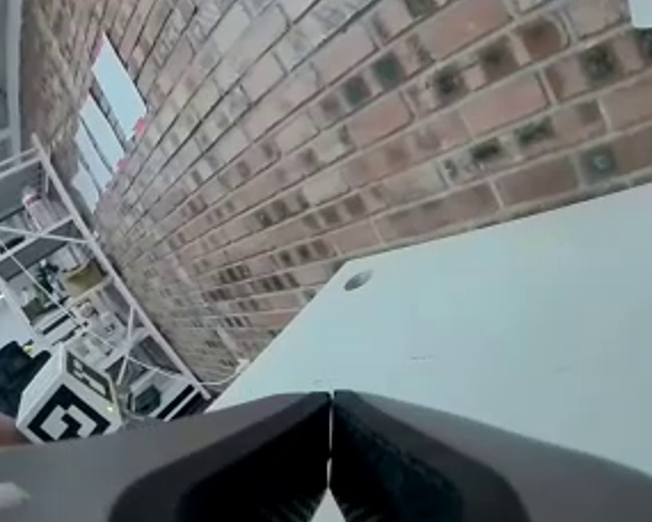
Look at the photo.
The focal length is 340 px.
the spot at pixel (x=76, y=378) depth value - 9.8 in
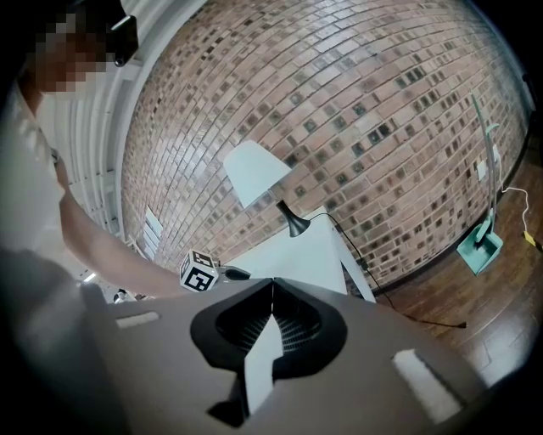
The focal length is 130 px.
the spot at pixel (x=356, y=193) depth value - 18.4 in
